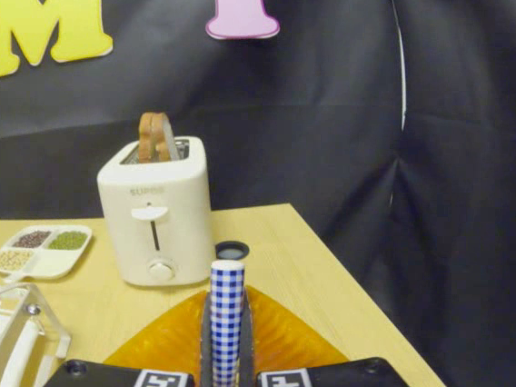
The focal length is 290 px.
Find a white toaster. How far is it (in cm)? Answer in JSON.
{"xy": [156, 192], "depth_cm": 30.0}
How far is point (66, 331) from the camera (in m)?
0.261
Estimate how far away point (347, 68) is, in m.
0.609
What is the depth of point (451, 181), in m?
0.509
